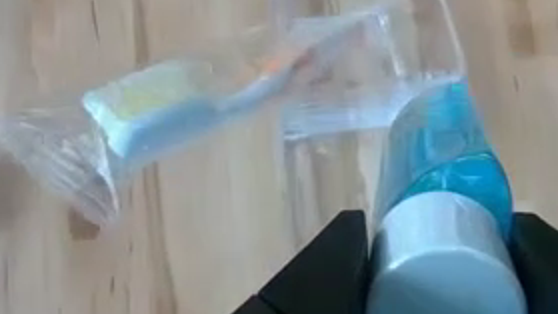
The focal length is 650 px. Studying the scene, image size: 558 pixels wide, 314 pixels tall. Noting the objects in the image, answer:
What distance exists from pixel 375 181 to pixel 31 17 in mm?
172

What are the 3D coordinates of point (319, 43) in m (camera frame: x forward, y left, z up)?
(0.308, -0.020, 0.054)

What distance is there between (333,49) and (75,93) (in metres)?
0.118

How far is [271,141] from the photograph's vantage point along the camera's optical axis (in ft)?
0.985

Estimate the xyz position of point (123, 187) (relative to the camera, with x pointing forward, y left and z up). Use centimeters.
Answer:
(29.7, 6.7, -1.3)

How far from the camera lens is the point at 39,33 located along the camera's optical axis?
1.009 ft

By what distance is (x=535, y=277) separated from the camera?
8.1 centimetres

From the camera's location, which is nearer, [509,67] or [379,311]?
[379,311]

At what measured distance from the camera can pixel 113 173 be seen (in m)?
0.298

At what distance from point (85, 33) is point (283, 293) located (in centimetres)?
25.8

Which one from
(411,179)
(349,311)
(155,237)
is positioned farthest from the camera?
(155,237)

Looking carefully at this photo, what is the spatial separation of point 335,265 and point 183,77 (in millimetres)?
232

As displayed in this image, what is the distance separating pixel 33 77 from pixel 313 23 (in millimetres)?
127

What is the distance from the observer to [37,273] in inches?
11.44

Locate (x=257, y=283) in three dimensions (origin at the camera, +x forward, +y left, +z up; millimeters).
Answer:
(290, 9, -55)

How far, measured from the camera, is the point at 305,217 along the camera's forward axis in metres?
0.294

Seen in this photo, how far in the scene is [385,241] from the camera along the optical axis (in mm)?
93

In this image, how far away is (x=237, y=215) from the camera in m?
0.295

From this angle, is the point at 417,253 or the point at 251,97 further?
the point at 251,97

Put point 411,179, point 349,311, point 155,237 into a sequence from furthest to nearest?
point 155,237 → point 411,179 → point 349,311

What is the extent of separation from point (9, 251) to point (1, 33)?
9.7 cm

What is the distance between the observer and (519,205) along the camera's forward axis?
295 millimetres

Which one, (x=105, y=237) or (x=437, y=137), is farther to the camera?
(x=105, y=237)
